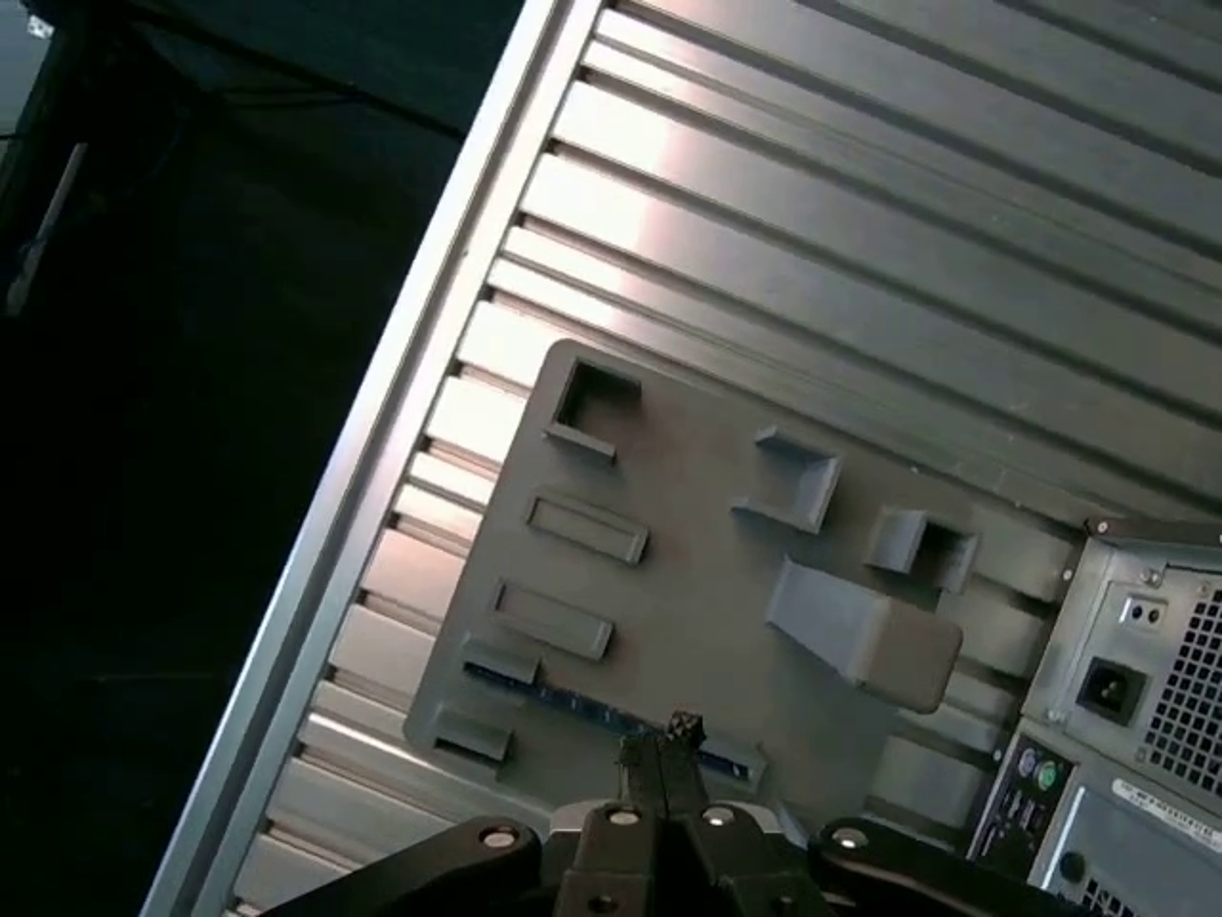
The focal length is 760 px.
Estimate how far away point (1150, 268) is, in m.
0.374
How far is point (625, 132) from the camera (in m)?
0.375
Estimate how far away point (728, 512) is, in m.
0.360
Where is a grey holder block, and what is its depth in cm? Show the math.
Pixel: (888, 648)
Opposite edges: (844, 676), (878, 593)
Apparent size = √((878 - 844)² + (676 - 593)²) = 90 px
True size ≈ 2.7 cm
Distance = focal length · true size / apparent size = 760 · 2.7 / 90 = 22.8 cm
